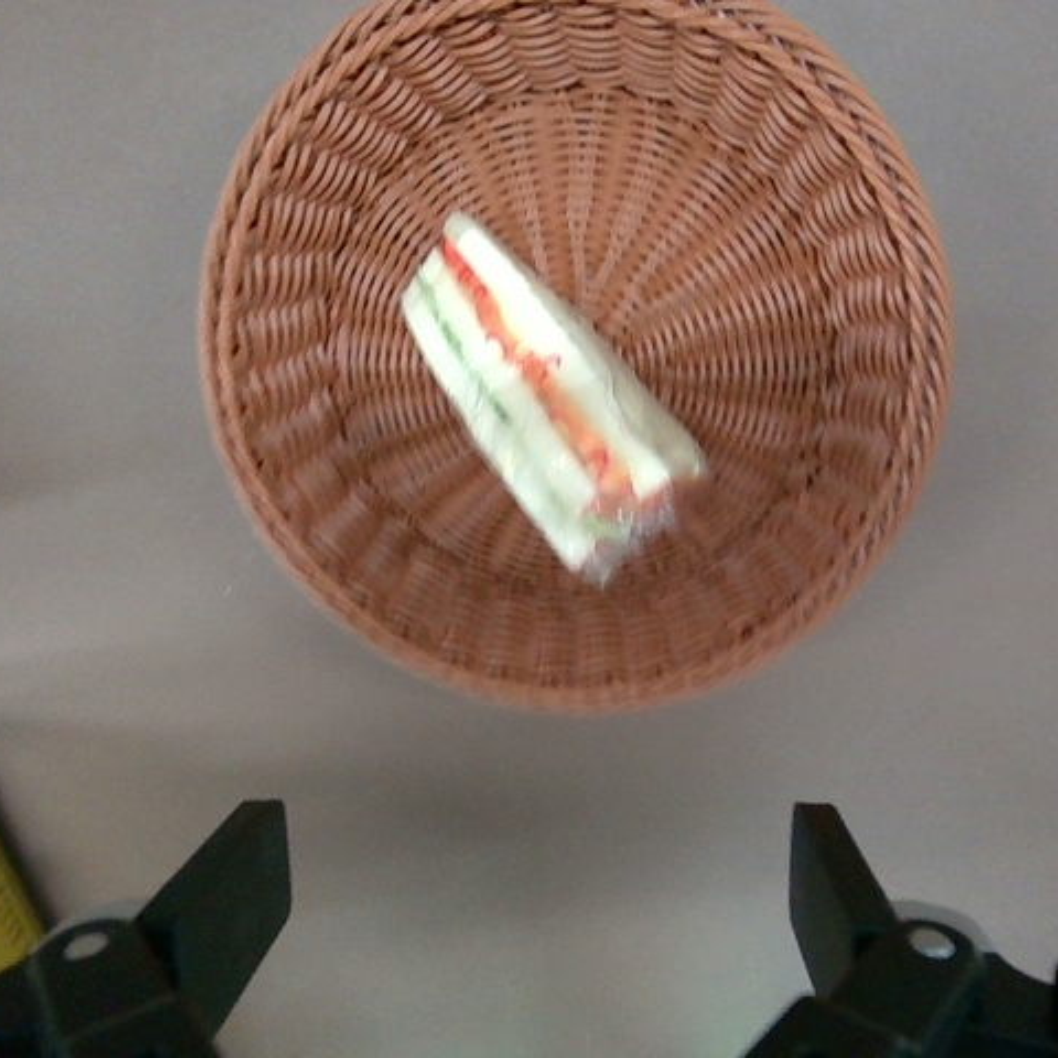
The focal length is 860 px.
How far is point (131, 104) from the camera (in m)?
0.352
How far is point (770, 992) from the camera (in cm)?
52.0
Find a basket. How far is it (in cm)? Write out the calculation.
Pixel: (825, 554)
Endpoints: (206, 354), (946, 354)
Apparent size = 946 - 206 = 740 px
True size ≈ 28.7 cm
Distance from the camera = focal length * true size / apparent size = 860 * 28.7 / 740 = 33.4 cm
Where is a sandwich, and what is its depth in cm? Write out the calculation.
Pixel: (541, 422)
Endpoints: (478, 446), (596, 337)
Apparent size = sqrt((596 - 478)^2 + (446 - 337)^2) = 161 px
True size ≈ 5.7 cm
Distance from the camera = focal length * true size / apparent size = 860 * 5.7 / 161 = 30.4 cm
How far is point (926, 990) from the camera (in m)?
0.095
